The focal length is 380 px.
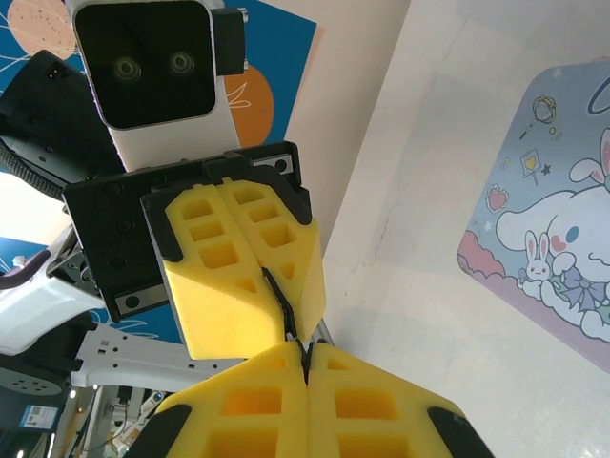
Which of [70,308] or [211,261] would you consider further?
[70,308]

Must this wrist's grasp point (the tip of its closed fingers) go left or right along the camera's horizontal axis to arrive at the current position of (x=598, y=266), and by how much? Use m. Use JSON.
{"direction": "right", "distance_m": 0.126}

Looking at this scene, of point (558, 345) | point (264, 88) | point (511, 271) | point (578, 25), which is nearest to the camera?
point (511, 271)

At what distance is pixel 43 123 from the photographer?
18.4 centimetres

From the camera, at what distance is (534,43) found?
12.90 inches

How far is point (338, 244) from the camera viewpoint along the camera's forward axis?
676 millimetres

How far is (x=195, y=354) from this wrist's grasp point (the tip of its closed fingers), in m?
0.040

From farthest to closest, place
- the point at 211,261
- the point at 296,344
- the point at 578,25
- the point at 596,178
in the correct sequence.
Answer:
the point at 578,25 > the point at 596,178 > the point at 211,261 > the point at 296,344

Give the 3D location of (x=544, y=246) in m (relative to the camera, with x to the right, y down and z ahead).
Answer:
(0.122, 0.009, 0.187)

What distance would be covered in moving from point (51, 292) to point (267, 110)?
516mm

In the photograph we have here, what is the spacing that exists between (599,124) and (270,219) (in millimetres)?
164

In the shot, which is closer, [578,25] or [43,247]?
[578,25]

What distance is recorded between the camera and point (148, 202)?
12.6 cm

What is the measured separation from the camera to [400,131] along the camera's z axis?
1.779ft

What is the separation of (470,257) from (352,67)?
56.9 centimetres

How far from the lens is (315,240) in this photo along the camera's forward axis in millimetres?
118

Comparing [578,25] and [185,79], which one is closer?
[185,79]

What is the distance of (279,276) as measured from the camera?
0.348ft

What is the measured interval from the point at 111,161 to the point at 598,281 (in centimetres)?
24.2

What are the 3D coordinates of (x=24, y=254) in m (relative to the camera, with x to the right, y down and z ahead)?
(-0.545, 0.049, 0.724)

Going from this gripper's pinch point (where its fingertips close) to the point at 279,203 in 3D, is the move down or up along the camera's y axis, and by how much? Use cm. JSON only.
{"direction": "up", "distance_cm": 4.2}

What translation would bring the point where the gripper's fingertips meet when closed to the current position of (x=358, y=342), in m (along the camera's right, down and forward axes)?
(0.075, 0.122, 0.421)

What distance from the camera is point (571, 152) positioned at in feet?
0.605

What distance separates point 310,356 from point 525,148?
0.644 feet

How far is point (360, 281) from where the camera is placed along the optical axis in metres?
0.554

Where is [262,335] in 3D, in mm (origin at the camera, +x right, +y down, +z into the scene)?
(-11, 29, 101)

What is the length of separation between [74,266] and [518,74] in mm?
402
